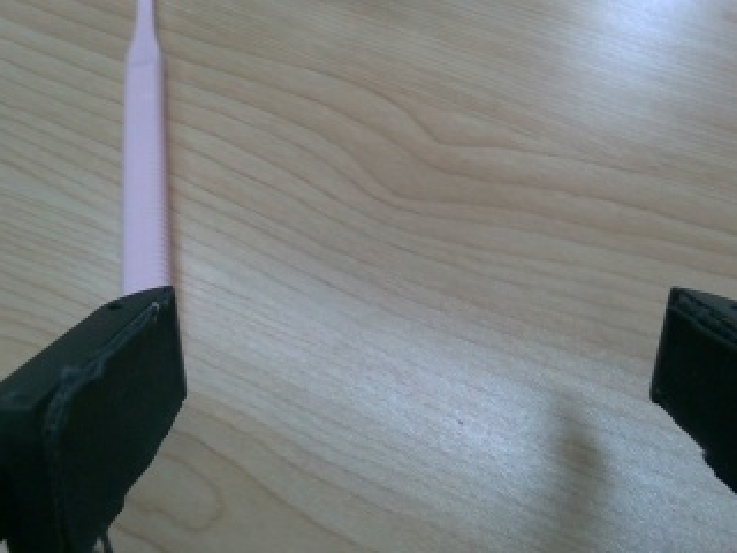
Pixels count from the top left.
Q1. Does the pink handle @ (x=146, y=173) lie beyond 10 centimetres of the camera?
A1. Yes

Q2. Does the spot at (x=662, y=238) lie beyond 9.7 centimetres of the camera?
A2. Yes

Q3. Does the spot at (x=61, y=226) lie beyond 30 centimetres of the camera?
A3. No

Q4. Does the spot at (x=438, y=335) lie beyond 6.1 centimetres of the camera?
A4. Yes

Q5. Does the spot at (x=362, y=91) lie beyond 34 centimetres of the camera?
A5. No

